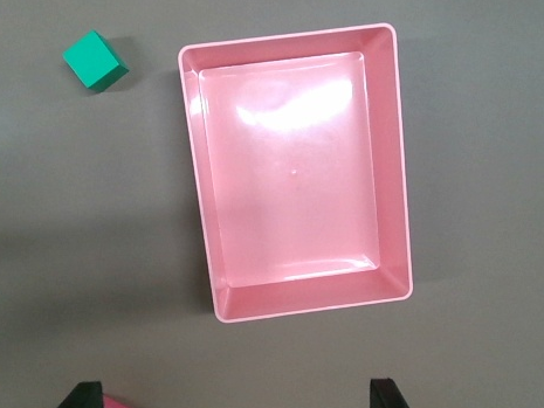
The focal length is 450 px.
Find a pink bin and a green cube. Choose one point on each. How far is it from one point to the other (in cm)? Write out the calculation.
Pink bin: pixel (294, 117), depth ≈ 60.1 cm
Green cube: pixel (91, 56), depth ≈ 53.1 cm
Difference in the image plane ≈ 24.9 cm
Depth difference = 60.1 - 53.1 = 7.0 cm
Distance = √(difference in the image plane² + depth difference²) = √(24.9² + 7.0²) = 25.9 cm
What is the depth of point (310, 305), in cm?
56.2
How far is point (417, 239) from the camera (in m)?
0.639
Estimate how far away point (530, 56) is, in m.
0.600
